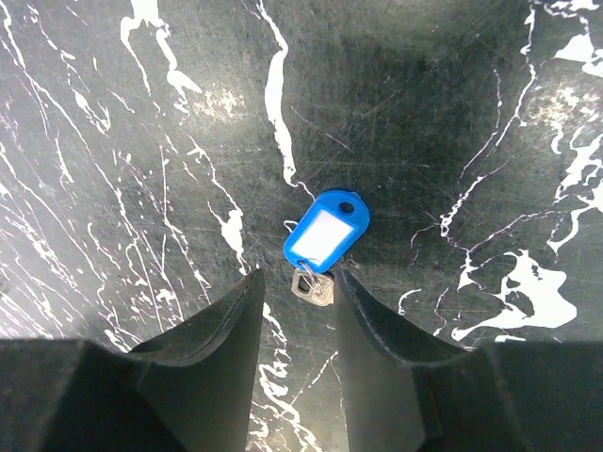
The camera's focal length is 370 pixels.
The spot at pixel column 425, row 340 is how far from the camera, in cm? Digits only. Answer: 8.0
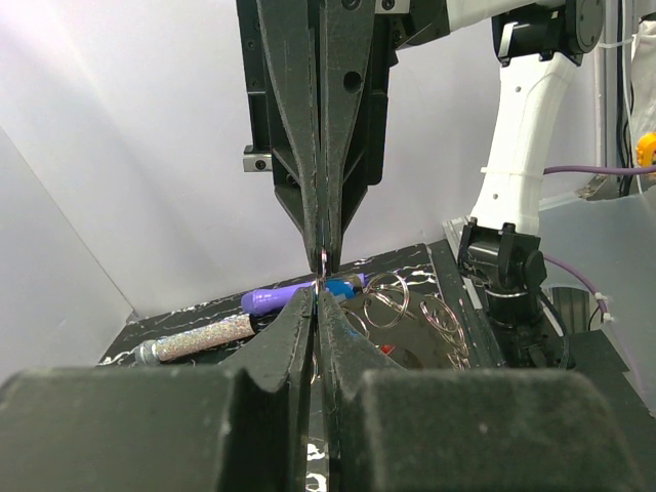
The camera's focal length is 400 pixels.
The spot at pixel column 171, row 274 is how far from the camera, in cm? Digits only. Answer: 89.6
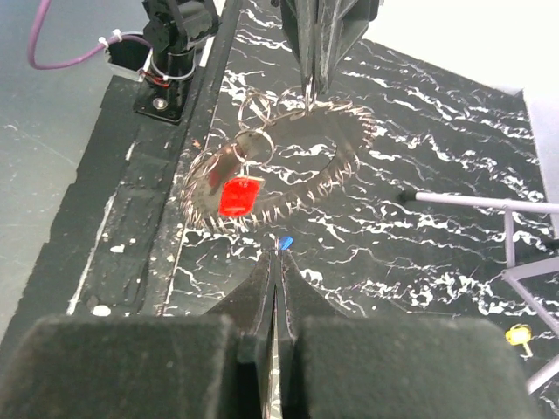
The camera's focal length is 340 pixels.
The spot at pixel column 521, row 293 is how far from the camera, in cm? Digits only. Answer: 50.8
